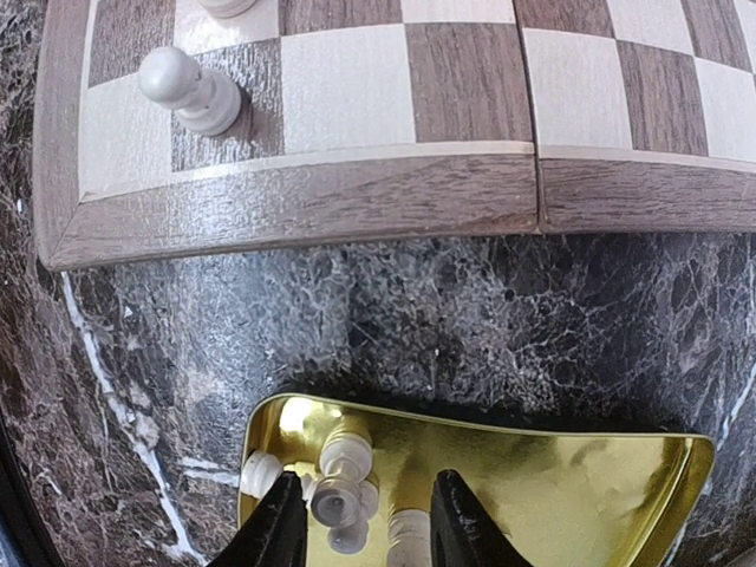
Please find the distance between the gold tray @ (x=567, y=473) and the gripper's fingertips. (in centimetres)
7.8
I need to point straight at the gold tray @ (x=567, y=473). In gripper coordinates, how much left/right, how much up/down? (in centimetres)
right: 7.1, then down: 2.6
